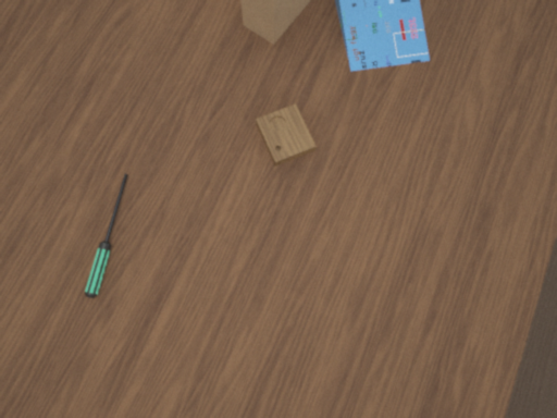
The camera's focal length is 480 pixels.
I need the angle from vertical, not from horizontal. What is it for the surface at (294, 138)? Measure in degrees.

90

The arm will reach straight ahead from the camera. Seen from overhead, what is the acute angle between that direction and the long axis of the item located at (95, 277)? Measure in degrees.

9

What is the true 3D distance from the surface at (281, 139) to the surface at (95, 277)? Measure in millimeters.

258

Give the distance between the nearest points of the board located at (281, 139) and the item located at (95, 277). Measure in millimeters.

162

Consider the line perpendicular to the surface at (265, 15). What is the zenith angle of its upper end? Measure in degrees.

90

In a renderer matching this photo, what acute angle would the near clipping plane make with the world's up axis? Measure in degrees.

74

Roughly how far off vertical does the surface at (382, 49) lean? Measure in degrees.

77

